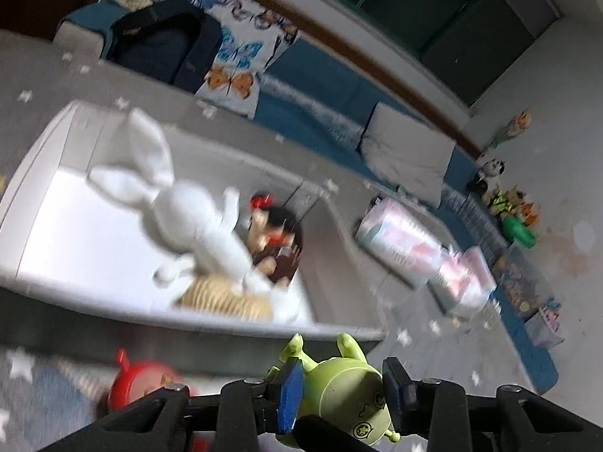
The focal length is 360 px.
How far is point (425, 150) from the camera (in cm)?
201.2
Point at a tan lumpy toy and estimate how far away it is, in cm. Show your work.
Location: (209, 293)
Edges: (188, 288), (271, 306)
Apparent span = sqrt((271 - 188)^2 + (306 - 288)^2) = 85 px
True span ≈ 6.0 cm
Depth = focal length * true span / apparent span = 360 * 6.0 / 85 = 25.4 cm
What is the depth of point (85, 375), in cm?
17.8
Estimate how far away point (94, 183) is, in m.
0.260
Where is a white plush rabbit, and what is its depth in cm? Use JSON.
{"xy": [190, 223], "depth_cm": 26.6}
